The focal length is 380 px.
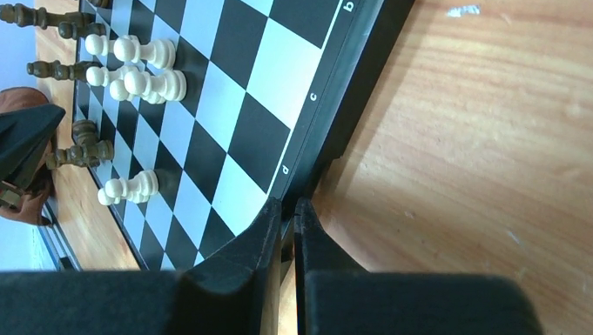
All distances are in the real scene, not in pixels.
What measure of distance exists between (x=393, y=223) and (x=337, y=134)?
0.037 metres

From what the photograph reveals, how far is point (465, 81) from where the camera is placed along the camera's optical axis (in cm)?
10.9

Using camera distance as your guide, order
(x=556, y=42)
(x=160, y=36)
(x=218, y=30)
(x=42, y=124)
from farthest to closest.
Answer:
(x=42, y=124) > (x=160, y=36) > (x=218, y=30) > (x=556, y=42)

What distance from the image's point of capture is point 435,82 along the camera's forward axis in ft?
0.380

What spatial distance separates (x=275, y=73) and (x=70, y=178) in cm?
39.9

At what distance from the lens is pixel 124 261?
1.101 ft

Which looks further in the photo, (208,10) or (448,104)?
(208,10)

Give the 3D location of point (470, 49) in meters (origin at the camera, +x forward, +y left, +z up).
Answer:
(0.107, -0.051, 0.035)

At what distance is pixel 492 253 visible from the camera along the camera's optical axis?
0.109 meters

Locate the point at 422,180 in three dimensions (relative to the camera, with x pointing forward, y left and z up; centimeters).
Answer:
(12.3, -4.2, -0.4)

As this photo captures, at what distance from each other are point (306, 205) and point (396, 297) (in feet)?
0.331

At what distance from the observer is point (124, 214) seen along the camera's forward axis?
30.8cm

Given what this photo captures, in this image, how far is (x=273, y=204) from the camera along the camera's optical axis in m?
0.134

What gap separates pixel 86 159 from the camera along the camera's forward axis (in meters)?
0.320

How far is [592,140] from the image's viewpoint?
8.9 centimetres

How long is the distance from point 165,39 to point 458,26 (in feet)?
0.535

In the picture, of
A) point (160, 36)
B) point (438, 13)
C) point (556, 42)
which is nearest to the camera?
point (556, 42)

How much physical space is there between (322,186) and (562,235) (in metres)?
0.084

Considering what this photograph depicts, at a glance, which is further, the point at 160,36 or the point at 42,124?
the point at 42,124

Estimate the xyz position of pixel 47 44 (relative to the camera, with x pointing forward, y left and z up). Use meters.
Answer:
(0.493, 0.326, 0.161)

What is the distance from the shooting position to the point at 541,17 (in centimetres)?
9.3

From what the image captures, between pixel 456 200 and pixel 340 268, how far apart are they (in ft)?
0.179

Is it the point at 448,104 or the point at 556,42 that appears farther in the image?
the point at 448,104
